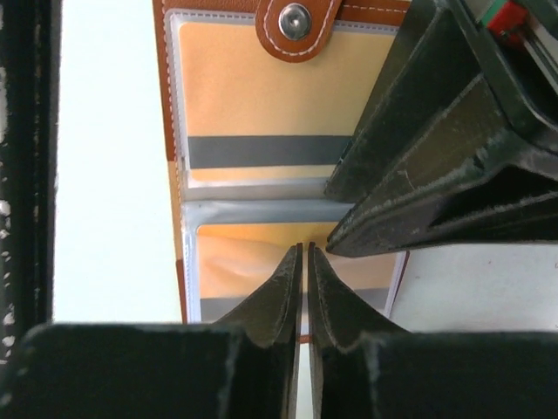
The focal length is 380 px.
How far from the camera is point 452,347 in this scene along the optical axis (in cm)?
3.0

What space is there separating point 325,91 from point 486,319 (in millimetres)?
174

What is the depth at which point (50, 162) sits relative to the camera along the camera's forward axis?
0.137 m

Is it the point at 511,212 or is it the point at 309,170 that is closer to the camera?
the point at 511,212

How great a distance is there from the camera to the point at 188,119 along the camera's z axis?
0.126m

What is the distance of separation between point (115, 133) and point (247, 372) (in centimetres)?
12.1

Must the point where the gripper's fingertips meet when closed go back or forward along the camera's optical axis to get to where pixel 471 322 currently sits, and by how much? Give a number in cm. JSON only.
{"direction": "forward", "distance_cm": 6.3}

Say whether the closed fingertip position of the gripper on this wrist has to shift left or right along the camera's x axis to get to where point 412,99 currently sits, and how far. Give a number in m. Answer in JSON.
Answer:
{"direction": "right", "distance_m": 0.030}

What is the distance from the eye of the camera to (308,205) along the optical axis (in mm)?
148

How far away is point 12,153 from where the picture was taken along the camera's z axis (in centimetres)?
13.3

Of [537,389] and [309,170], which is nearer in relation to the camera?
[537,389]

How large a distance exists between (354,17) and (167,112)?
0.068 m

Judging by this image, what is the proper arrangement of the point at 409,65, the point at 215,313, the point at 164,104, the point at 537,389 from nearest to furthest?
the point at 537,389, the point at 409,65, the point at 164,104, the point at 215,313

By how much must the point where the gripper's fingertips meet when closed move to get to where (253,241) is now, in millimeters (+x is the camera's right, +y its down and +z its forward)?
(-20, -4, 2)

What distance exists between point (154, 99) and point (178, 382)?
0.386 feet

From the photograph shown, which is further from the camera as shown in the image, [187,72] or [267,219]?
[267,219]

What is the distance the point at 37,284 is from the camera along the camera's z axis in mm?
161

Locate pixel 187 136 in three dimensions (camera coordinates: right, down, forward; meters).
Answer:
(-0.030, -0.025, 0.129)

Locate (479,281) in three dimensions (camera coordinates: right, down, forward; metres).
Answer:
(0.109, 0.039, 0.196)

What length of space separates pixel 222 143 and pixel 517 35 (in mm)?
91

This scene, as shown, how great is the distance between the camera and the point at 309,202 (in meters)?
0.148

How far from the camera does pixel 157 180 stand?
0.145 metres

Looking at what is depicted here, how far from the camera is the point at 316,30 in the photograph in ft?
0.350

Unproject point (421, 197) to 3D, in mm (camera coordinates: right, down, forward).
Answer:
(34, -3, 88)

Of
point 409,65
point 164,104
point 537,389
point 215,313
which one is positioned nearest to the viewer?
point 537,389

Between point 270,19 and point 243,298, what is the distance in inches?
4.30

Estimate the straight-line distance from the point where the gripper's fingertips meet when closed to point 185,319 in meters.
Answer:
0.068
